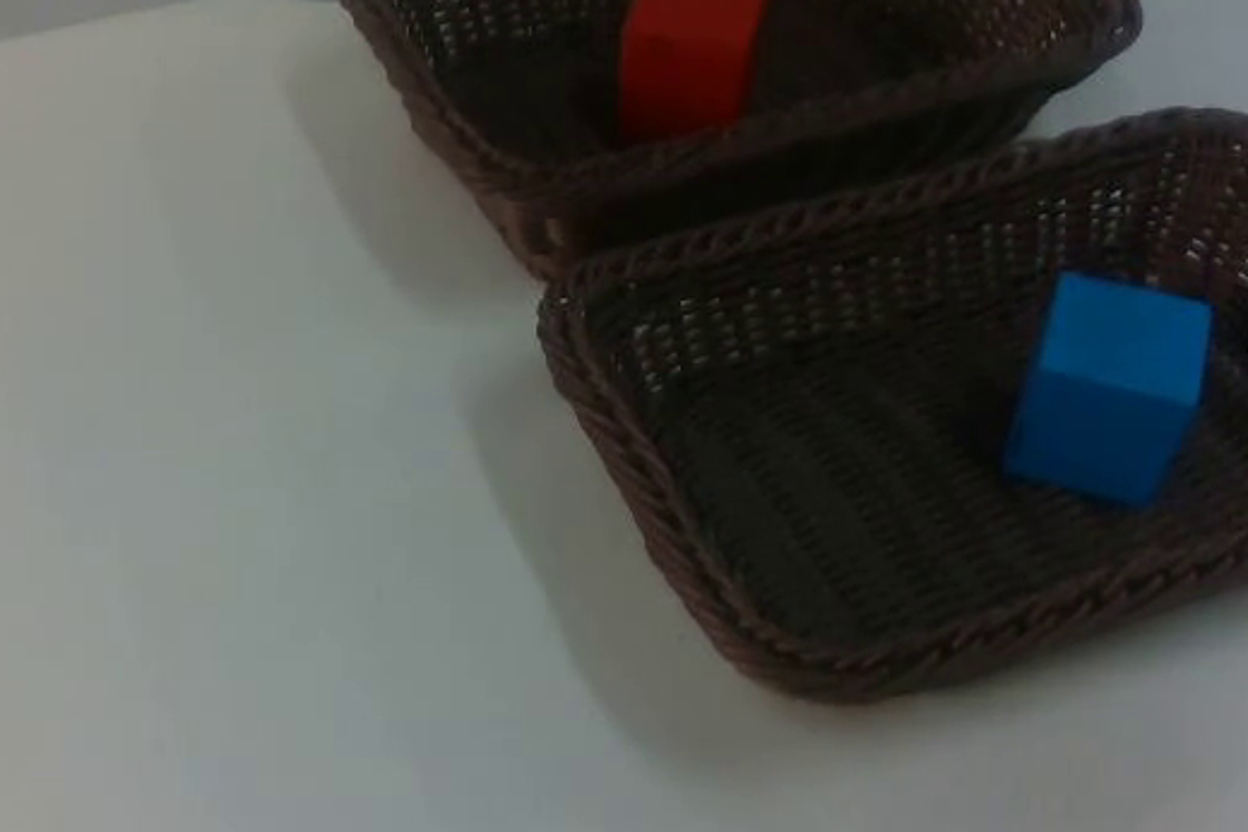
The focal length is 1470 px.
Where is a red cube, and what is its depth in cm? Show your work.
Location: (688, 54)
Edges: (621, 63), (751, 63)
Apparent size = 751 - 621 = 130 px
Physical size ≈ 5.1 cm
Distance = focal length · physical size / apparent size = 1470 · 5.1 / 130 = 57.7 cm
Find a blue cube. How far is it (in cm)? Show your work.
Location: (1107, 388)
Edges: (1084, 493), (1140, 286)
Apparent size = √((1140 - 1084)² + (493 - 286)²) = 214 px
Physical size ≈ 6.9 cm
Distance = focal length · physical size / apparent size = 1470 · 6.9 / 214 = 47.4 cm
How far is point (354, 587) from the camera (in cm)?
49.6
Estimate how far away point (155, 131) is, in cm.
65.7
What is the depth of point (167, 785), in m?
0.450
